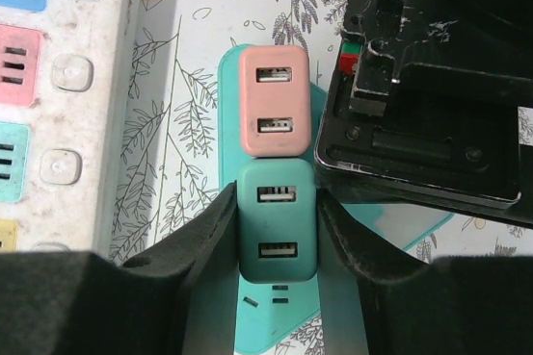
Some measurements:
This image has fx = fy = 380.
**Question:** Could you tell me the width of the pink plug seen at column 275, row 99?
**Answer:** ~24 mm

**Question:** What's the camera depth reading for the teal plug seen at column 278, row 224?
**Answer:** ~122 mm

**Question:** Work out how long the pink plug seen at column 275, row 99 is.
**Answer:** ~38 mm

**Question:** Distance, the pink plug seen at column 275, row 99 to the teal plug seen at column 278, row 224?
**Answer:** ~41 mm

